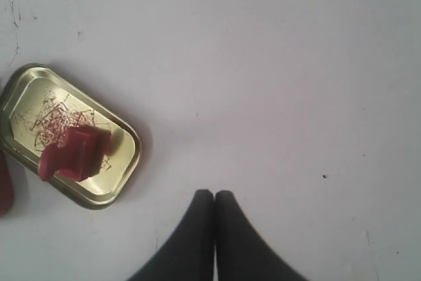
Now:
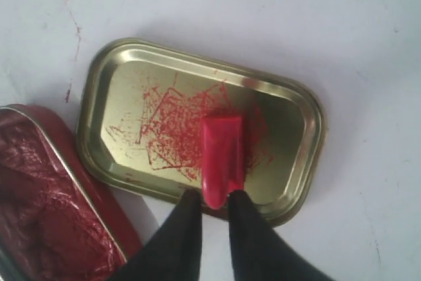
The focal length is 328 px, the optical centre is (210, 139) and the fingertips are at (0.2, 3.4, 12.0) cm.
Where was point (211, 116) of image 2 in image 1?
[76, 128]
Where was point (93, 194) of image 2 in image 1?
out of view
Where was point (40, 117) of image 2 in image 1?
out of view
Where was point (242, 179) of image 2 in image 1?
[84, 173]
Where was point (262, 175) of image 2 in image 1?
[101, 175]
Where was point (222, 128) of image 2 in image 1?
[74, 137]
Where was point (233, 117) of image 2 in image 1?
[87, 133]
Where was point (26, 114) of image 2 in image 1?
out of view
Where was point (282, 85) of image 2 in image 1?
[126, 123]
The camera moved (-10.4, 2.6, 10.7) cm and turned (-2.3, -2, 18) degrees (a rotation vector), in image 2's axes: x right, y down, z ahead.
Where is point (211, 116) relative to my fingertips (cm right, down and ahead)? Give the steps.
Match in image 1: (76, 128)
Lens distortion: small
Without the rotation = (76, 128) rotated by (2.3, 2, -18) degrees = (90, 155)
Shift in x = 90 - 211 = -121 px
Pixels from centre = 90 - 210 = -120 px
Depth = (focal length * move right - pixels from centre * move ahead) / shift = (328 * (-10.4) - (-120) * 10.7) / (-121) = (-3411.2 - (-1284)) / (-121) = -2127.2 / (-121) = 17.6 cm
Right of the camera = (x - centre x) * depth / focal length = (211 - 210) * 17.6 / 328 = 0.1 cm
Down from the camera = (y - centre y) * depth / focal length = (116 - 139) * 17.6 / 328 = -1.2 cm
Offset = (right, down, depth) - fingertips = (0.1, -1.2, 17.6) - (0.2, 3.4, 12.0) = (-0.1, -4.6, 5.6) cm
Is that point where the fingertips would close? no
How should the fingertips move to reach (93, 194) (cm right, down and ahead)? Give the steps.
Match in image 1: out of view, so can't triangulate
Depth by eye ~ 19.6 cm
Right of the camera = (x - centre x) * depth / focal length = (93 - 210) * 19.6 / 328 = -7.0 cm
Down from the camera = (y - centre y) * depth / focal length = (194 - 139) * 19.6 / 328 = 3.3 cm
Offset = (right, down, depth) - fingertips = (-7.0, 3.3, 19.6) - (0.2, 3.4, 12.0) = (-7.2, -0.1, 7.6) cm
Is that point where the fingertips would close? no
